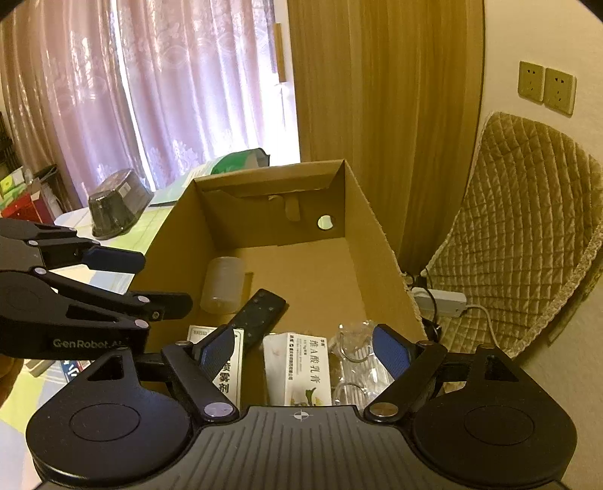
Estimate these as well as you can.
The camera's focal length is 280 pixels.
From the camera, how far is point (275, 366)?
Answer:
23.4cm, roughly.
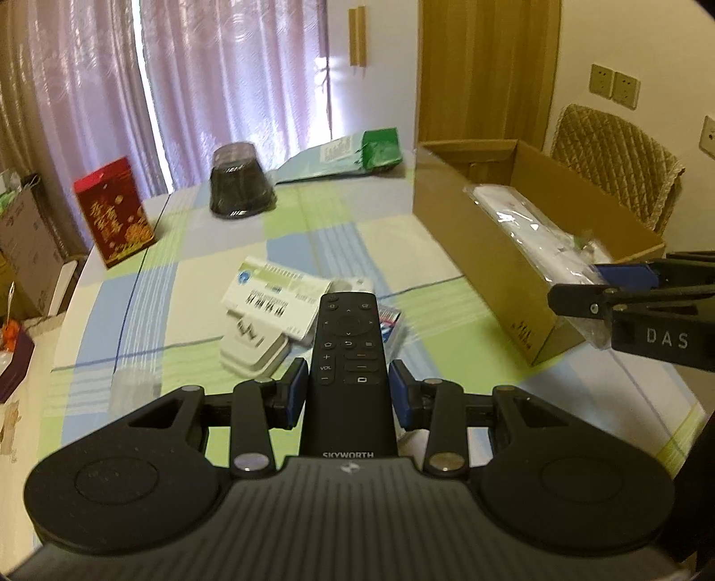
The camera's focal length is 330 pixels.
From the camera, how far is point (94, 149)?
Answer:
108.2cm, roughly.
